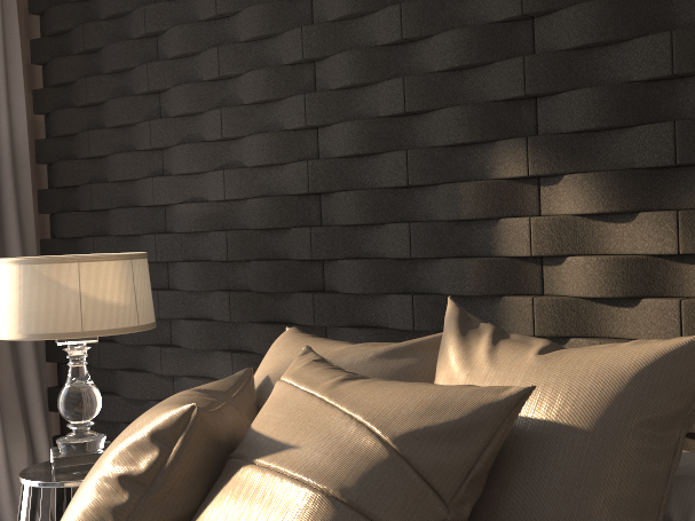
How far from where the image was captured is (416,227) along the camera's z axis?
274 cm

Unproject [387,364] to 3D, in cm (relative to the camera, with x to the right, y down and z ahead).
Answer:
(9, 22, 213)

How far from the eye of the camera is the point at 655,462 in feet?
5.44

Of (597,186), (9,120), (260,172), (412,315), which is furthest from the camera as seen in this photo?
(9,120)

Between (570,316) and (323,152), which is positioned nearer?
(570,316)

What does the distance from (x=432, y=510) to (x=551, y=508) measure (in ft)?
0.66

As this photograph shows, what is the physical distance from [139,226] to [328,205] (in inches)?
37.6

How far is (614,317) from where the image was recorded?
7.71ft

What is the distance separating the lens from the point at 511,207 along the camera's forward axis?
2538 mm

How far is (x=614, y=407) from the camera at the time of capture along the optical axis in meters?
1.66

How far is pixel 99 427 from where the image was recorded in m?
3.98

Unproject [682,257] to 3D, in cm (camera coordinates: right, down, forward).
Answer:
(76, -1, 222)

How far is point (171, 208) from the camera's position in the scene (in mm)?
3590

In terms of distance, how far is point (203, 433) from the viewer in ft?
5.87

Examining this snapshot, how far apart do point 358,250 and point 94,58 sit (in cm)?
156

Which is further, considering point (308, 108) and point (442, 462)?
point (308, 108)

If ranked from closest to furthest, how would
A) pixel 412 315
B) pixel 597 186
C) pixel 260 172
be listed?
1. pixel 597 186
2. pixel 412 315
3. pixel 260 172

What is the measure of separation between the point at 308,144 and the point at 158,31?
0.84 metres

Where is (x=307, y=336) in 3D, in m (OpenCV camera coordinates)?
(-0.09, 0.18, 2.42)

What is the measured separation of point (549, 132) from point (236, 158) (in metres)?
1.23

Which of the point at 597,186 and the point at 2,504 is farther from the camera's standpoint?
the point at 2,504

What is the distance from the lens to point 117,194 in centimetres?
381

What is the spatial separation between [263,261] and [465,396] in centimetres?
162
